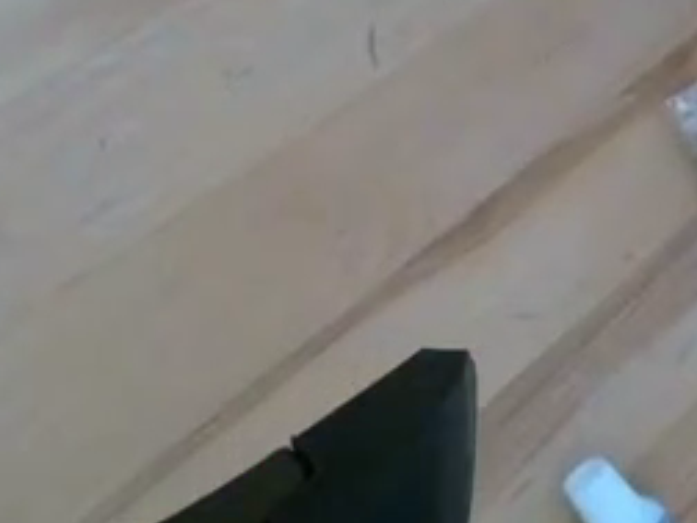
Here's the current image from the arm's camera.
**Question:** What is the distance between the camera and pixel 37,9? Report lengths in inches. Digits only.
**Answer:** 10

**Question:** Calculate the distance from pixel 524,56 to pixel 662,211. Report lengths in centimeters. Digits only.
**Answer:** 7

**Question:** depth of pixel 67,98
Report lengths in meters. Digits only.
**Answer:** 0.25

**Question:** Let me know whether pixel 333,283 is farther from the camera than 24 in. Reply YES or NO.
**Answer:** NO

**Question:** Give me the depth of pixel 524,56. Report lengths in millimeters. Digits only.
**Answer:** 271

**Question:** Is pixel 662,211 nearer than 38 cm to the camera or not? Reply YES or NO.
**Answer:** YES

